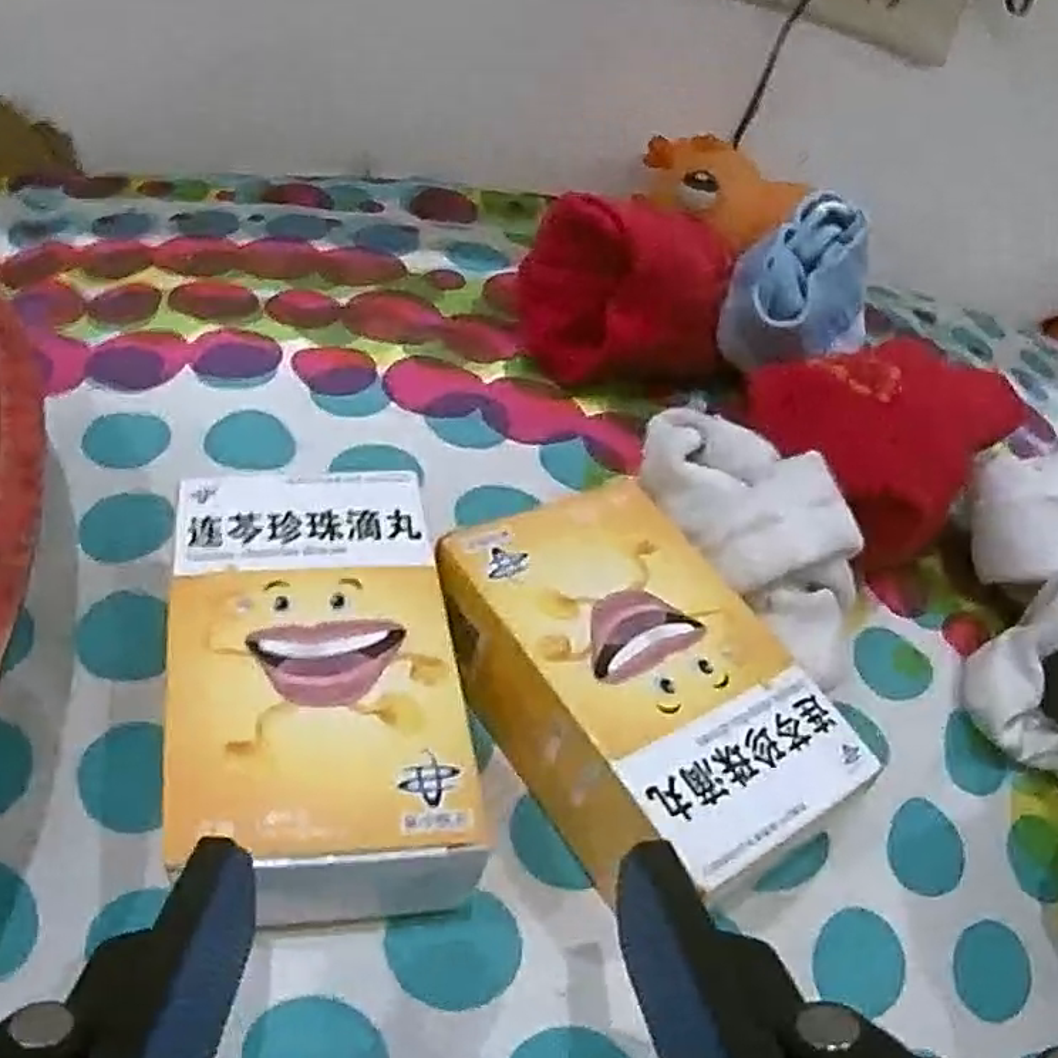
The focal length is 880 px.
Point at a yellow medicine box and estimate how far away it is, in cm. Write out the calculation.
Location: (316, 728)
Opposite edges: (165, 705), (460, 691)
Span in pixels = sqrt((460 - 165)^2 + (705 - 691)^2) = 295 px
Real span: about 5.0 cm
Distance = focal length * real span / span in pixels = 880 * 5.0 / 295 = 14.9 cm
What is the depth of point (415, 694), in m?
0.15
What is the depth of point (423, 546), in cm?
16.7
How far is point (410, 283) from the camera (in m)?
0.29
